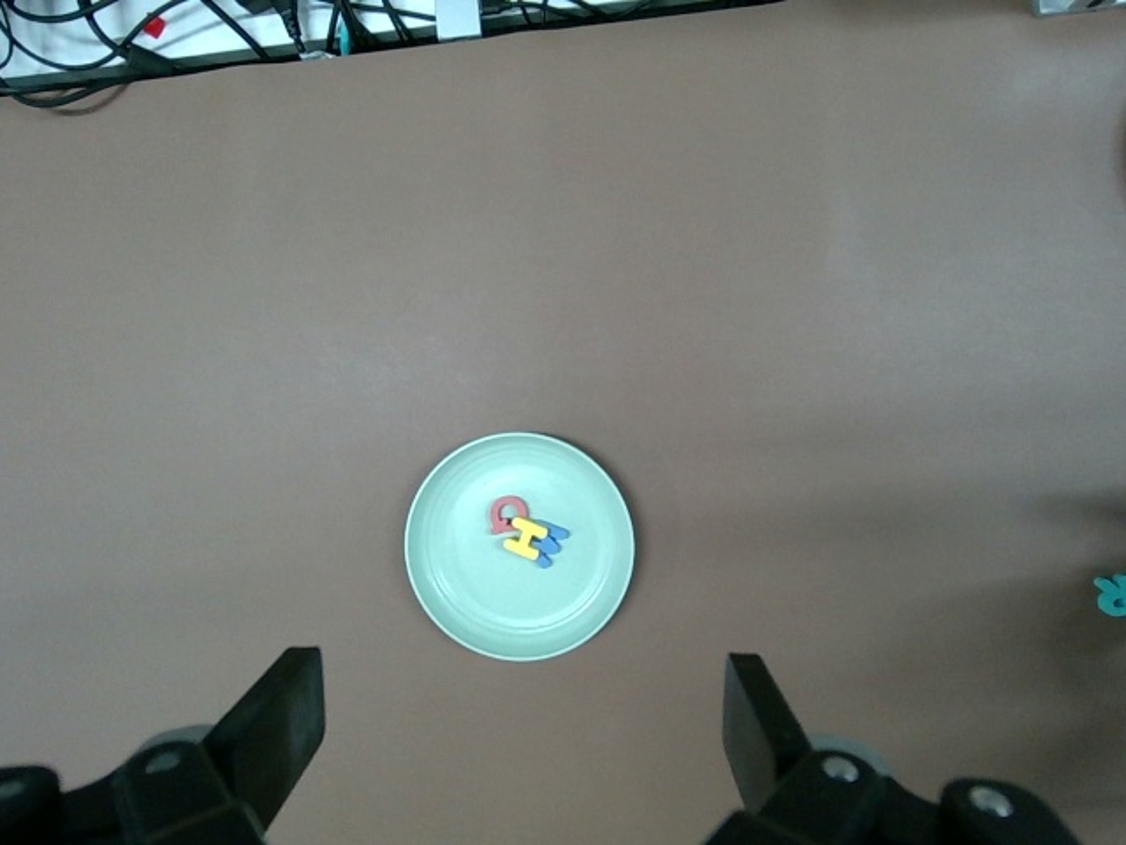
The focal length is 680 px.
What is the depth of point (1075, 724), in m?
0.60
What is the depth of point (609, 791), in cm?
61.8
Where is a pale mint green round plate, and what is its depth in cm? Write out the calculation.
Position in the image: (511, 608)
Edges: (405, 546), (634, 546)
Size in the image = 634 - 405 = 229 px
Physical size ~ 19.9 cm
Depth = focal length * physical size / size in the image = 680 * 19.9 / 229 = 59.1 cm
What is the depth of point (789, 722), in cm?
12.1
